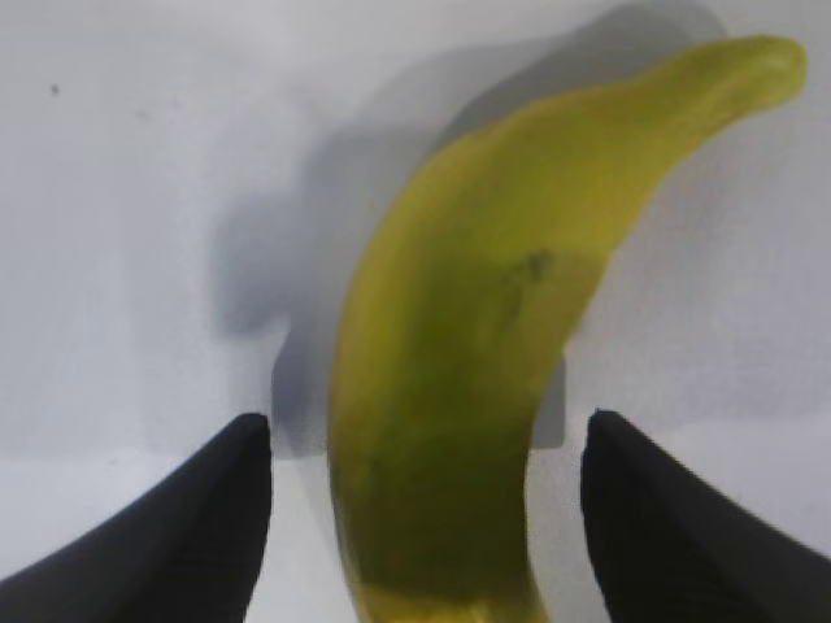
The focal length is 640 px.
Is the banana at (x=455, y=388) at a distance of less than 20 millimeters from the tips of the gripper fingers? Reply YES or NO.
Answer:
NO
